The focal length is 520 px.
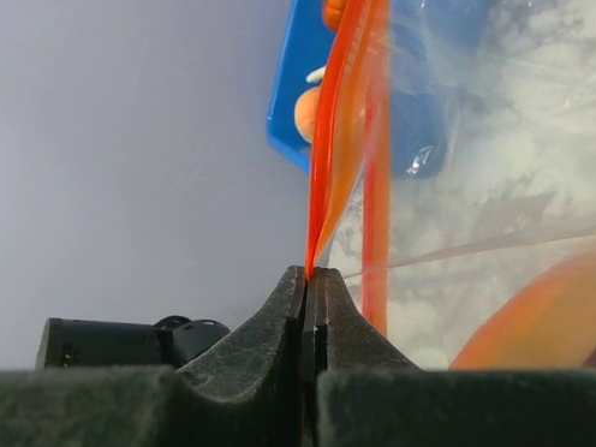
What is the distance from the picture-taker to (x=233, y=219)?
796 millimetres

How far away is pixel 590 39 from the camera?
398 millimetres

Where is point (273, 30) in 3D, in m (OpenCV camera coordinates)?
(-0.036, -0.292, 0.786)

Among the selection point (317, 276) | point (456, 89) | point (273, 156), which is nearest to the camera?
point (317, 276)

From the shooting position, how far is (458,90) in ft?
1.718

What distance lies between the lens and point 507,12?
0.483 meters

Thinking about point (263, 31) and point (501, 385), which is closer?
point (501, 385)

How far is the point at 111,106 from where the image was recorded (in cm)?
72.3

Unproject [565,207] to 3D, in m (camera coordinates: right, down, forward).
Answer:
(0.218, -0.013, 0.407)

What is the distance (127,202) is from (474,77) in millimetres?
489

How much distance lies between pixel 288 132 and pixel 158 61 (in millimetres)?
207

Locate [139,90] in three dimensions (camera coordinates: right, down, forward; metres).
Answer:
(-0.217, -0.184, 0.734)

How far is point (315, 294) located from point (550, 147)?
383mm

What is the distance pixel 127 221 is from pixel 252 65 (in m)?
0.291

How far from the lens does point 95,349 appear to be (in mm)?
297

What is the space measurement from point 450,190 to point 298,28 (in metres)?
0.339

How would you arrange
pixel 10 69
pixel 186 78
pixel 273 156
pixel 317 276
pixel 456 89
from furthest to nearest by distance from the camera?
pixel 273 156 → pixel 186 78 → pixel 10 69 → pixel 456 89 → pixel 317 276

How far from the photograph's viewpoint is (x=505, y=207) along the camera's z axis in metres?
0.467

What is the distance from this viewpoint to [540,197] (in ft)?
1.416

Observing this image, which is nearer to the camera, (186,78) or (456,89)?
(456,89)

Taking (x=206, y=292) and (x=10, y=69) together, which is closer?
(x=10, y=69)

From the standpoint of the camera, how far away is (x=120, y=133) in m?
0.732
